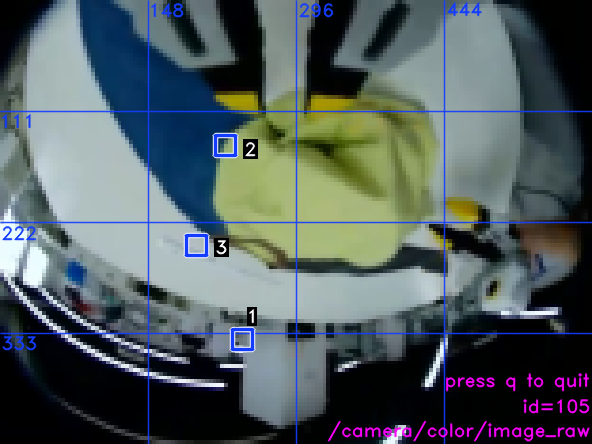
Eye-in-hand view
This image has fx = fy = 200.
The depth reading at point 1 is two hundred nine centimetres.
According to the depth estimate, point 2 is fourteen centimetres from the camera.
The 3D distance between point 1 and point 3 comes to two hundred fifty centimetres.
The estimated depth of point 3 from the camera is thirty-two centimetres.
